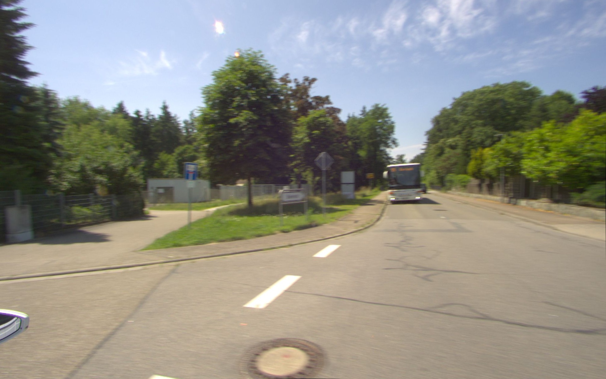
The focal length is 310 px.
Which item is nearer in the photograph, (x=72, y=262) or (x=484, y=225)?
(x=72, y=262)

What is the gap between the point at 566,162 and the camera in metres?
14.4

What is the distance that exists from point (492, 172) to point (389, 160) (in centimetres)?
4644

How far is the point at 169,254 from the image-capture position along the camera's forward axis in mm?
7269

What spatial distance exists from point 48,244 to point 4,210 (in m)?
3.27

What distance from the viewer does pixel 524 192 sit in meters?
20.1

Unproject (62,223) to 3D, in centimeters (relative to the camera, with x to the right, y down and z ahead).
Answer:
(-1161, 131, 1498)

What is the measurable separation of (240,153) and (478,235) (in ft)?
43.8

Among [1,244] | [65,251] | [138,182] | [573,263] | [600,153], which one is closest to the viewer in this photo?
[573,263]

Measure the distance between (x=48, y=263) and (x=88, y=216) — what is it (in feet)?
34.7

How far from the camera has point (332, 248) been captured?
304 inches

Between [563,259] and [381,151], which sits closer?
[563,259]

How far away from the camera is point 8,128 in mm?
13586

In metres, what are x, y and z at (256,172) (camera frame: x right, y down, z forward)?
(-3.01, -1.39, 19.72)

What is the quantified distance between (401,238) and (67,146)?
28.1 m

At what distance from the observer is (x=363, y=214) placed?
1606 cm

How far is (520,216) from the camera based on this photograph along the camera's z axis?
14.4 metres

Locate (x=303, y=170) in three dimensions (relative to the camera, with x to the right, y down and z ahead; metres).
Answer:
(0.02, -1.87, 24.37)

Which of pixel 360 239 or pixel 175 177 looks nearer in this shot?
pixel 360 239

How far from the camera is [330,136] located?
2408 cm

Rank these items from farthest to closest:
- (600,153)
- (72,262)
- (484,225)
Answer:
(600,153) → (484,225) → (72,262)

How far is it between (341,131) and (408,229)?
805 inches

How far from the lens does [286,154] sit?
1966cm
